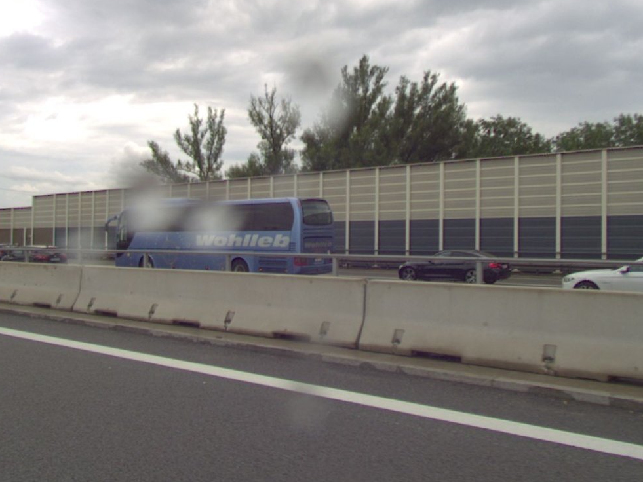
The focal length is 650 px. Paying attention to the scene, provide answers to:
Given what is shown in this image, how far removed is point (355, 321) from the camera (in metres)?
8.00

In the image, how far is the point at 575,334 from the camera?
6.60 metres

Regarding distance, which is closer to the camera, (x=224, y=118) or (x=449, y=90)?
(x=449, y=90)

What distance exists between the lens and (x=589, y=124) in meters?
69.1

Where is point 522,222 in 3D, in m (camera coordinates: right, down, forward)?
(9.91, -0.89, 33.73)

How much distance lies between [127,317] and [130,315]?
0.07 meters

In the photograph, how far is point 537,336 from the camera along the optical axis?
6.84 m

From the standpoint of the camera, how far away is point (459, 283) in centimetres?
733

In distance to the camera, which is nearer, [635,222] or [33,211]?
[635,222]

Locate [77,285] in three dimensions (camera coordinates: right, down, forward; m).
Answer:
(-4.41, 0.78, 11.47)

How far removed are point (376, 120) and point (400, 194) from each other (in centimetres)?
2234

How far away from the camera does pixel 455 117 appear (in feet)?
216

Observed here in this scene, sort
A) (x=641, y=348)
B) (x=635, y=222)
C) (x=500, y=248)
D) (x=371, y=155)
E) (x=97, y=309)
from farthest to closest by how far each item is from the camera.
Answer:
(x=371, y=155), (x=500, y=248), (x=635, y=222), (x=97, y=309), (x=641, y=348)

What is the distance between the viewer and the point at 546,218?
108 feet

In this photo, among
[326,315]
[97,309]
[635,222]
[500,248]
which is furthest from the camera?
[500,248]

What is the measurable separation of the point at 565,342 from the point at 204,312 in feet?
16.3

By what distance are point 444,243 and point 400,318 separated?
2889cm

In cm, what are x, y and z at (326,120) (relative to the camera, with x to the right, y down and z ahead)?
(48, -1377, 7679)

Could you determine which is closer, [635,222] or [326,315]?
[326,315]

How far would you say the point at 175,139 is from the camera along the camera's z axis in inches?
2786

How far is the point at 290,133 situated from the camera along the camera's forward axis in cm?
6213

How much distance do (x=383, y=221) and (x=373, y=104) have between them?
26.6 m

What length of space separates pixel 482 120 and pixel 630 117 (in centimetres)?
1406
